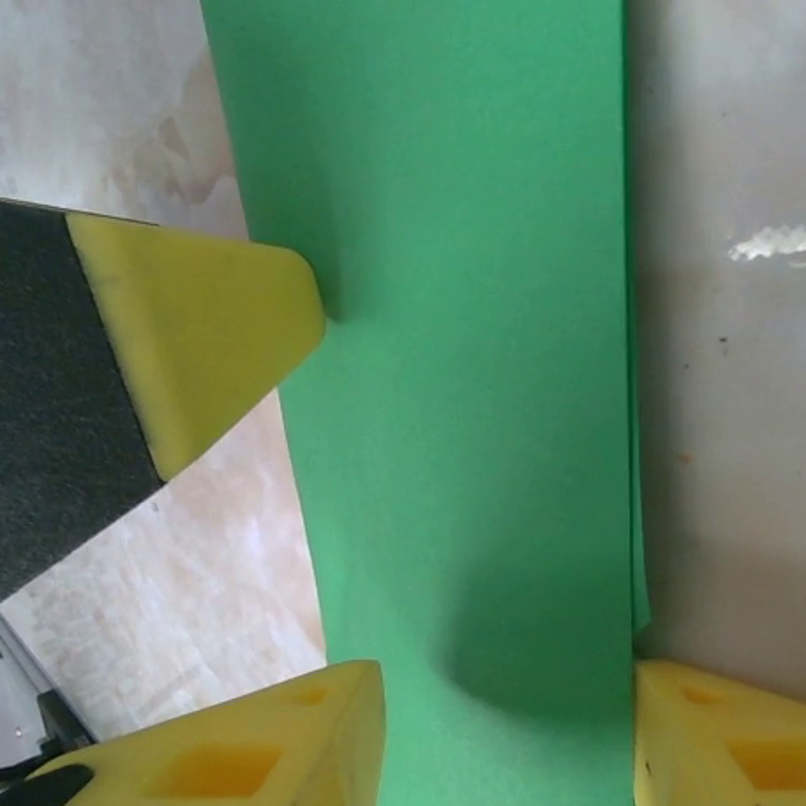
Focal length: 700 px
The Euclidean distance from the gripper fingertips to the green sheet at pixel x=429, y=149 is 2.9 in.
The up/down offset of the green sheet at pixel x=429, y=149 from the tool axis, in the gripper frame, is 2.6 in up.
